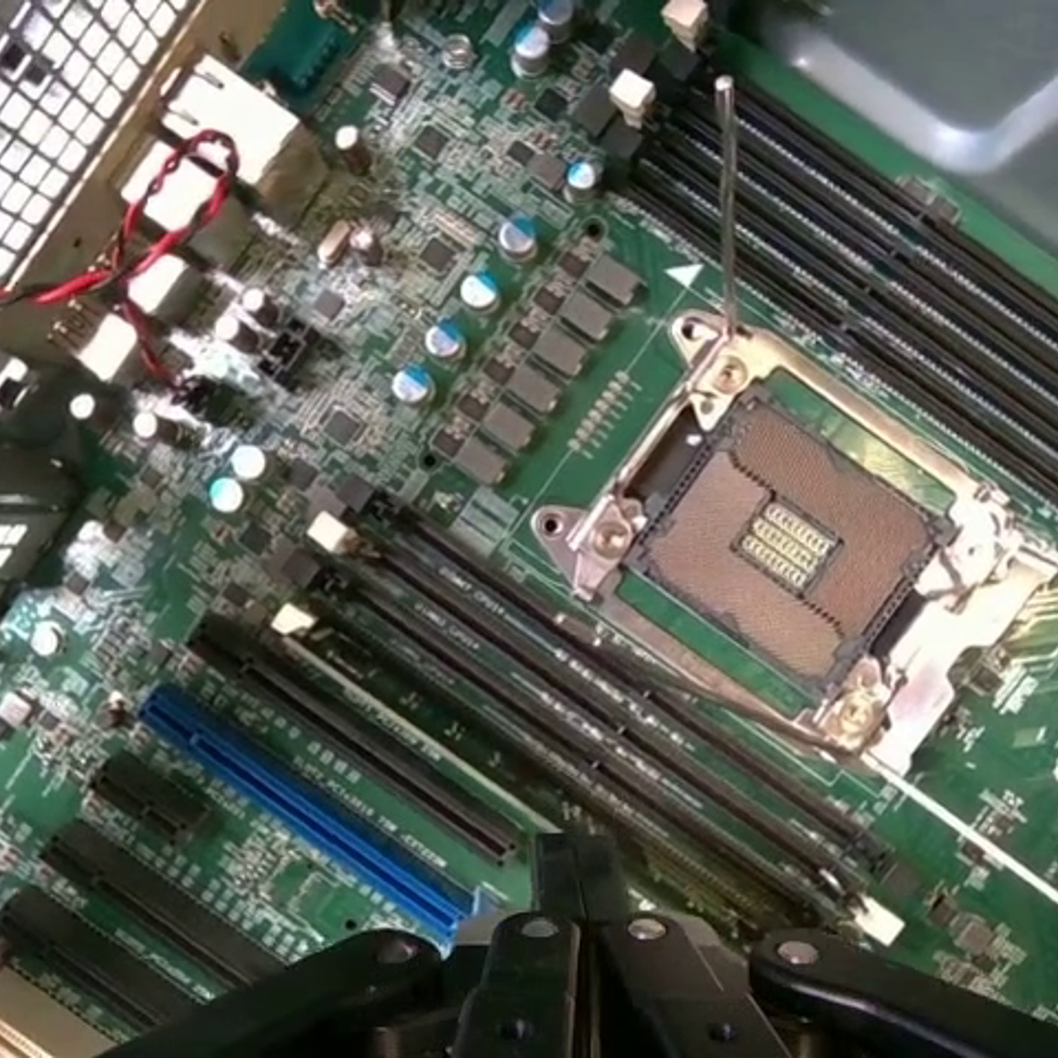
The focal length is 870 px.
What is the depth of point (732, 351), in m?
0.20
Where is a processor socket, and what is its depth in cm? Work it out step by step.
Position in the image: (776, 538)
Edges: (686, 470), (890, 617)
Size in the image = √((890 − 686)² + (617 − 470)²) = 251 px
Physical size ≈ 5.9 cm
Distance = focal length × physical size / size in the image = 870 × 5.9 / 251 = 20.5 cm
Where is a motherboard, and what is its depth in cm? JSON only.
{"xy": [477, 552], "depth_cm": 20.5}
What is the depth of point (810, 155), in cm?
19.6
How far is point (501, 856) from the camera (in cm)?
19.6
